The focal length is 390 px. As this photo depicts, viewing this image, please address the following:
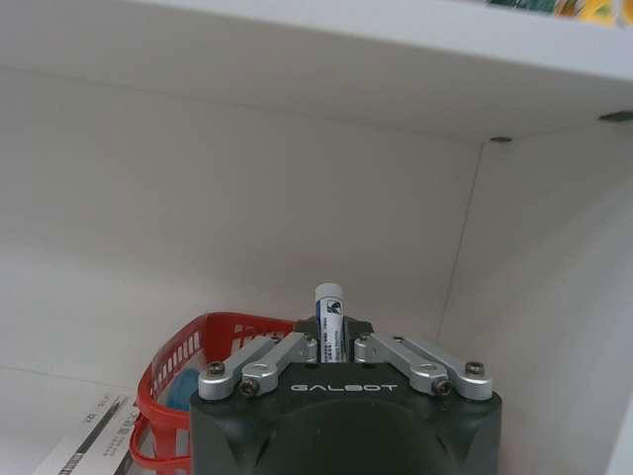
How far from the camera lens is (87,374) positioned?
42.5 cm

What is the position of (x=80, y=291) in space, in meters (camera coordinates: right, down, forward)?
(-0.252, 0.055, 0.418)

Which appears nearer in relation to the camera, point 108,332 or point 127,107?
point 127,107

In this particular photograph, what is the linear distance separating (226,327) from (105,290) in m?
0.141

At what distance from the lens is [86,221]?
1.328ft

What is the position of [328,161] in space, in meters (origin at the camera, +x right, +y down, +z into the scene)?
(0.017, -0.079, 0.385)

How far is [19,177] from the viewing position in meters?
0.402

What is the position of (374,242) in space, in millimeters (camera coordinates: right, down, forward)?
(64, 2, 399)

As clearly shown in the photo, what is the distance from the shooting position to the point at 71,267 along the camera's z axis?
1.360ft

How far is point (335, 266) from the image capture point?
407mm

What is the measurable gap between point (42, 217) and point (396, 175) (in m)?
0.373

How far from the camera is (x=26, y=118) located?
389 millimetres

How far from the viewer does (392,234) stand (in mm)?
396

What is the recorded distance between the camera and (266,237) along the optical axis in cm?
40.3

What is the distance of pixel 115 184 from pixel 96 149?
1.52 inches

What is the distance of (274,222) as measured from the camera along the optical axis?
399 millimetres

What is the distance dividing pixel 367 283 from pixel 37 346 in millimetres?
375

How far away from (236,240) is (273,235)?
1.53 inches

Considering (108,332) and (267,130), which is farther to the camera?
(108,332)

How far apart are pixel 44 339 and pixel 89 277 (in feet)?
0.307
